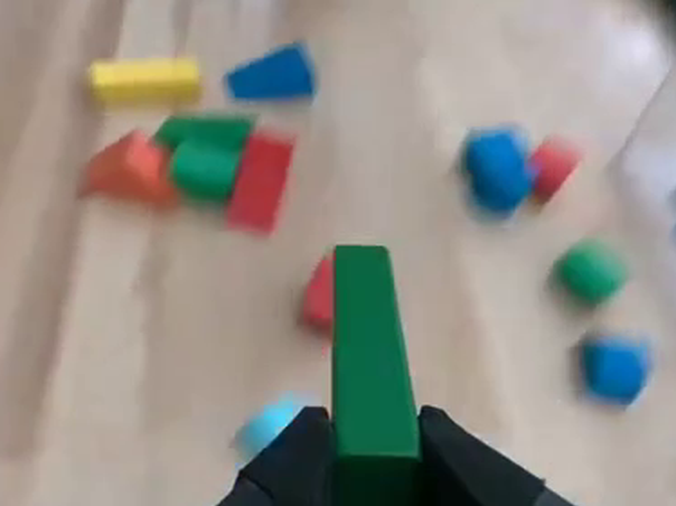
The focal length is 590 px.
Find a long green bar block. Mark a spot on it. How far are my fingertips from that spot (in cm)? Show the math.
Where the fingertips would meet: pixel (384, 428), depth ≈ 10.9 cm
Long green bar block: pixel (362, 387), depth ≈ 10.3 cm
Forward = object depth - fingertip depth = 10.3 - 10.9 = -0.6 cm
Right of the fingertips ≈ -0.4 cm
Down from the fingertips ≈ -0.8 cm
Distance = √(forward² + right² + down²) = √((-0.6)² + (-0.4)² + (-0.8)²) = 1.1 cm
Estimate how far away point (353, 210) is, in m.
0.387
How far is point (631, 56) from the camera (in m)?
0.569
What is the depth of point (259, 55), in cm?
45.5
